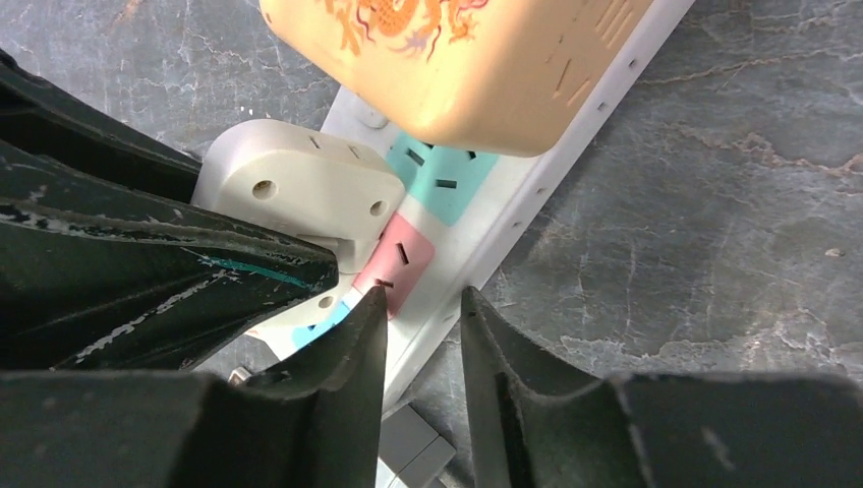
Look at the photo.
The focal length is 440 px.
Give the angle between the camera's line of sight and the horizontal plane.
approximately 58°

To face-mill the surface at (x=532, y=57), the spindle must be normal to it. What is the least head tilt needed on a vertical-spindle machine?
approximately 84°

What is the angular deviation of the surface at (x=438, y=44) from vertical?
approximately 87°

